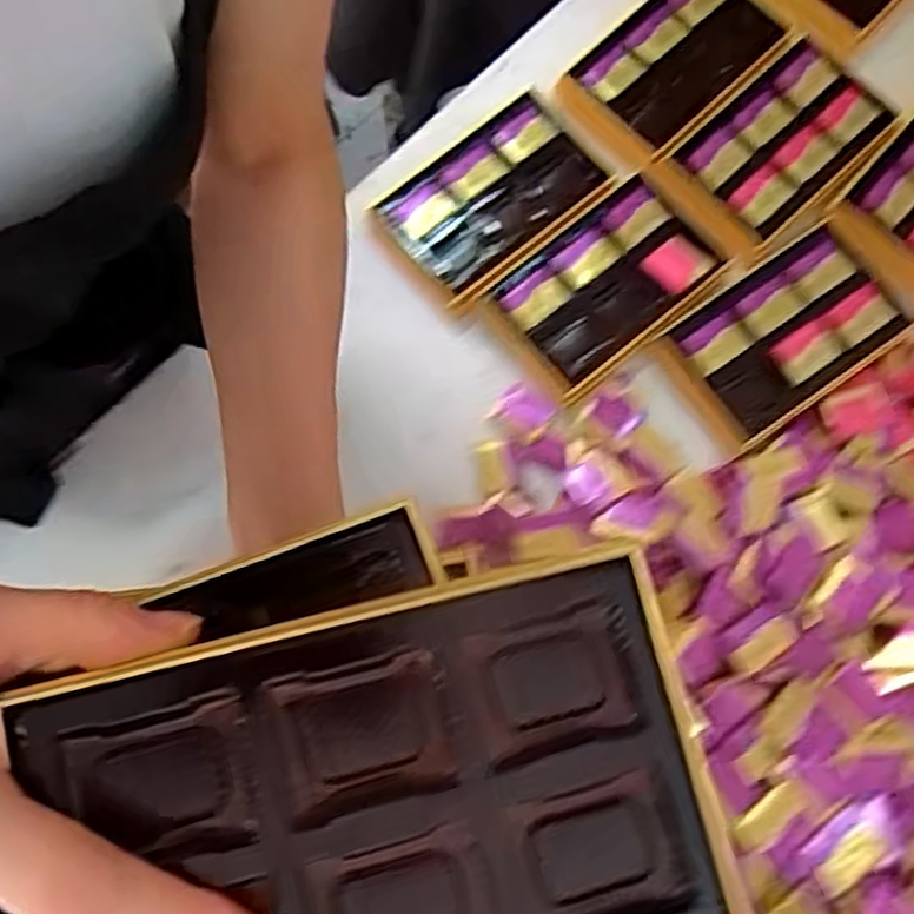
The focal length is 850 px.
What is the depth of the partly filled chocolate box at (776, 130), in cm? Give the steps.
Edges: (700, 227), (864, 86)
True size ≈ 16.7 cm
Apparent size = √((864 − 700)² + (227 − 86)²) = 216 px
Depth = focal length × true size / apparent size = 850 × 16.7 / 216 = 65.7 cm
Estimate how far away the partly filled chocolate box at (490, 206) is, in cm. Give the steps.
Edges: (408, 257), (568, 134)
True size ≈ 15.4 cm
Apparent size = √((568 − 408)² + (257 − 134)²) = 202 px
Depth = focal length × true size / apparent size = 850 × 15.4 / 202 = 64.8 cm
